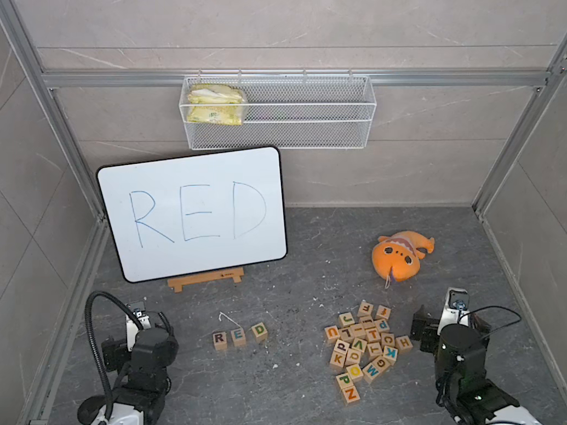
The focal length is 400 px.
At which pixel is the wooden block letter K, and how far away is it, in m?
(337, 361), 0.890 m
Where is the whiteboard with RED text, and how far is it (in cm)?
(169, 217), 94.6 cm
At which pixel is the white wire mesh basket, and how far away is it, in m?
(341, 118), 0.901 m
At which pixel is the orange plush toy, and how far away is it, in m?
(397, 257), 1.009 m
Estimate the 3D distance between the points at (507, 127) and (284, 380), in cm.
87.9
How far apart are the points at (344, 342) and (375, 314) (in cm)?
10.9
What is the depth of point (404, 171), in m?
1.180
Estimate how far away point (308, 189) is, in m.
1.224
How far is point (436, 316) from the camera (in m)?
0.996
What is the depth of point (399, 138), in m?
1.087
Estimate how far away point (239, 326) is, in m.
0.977
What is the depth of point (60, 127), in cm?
102.2
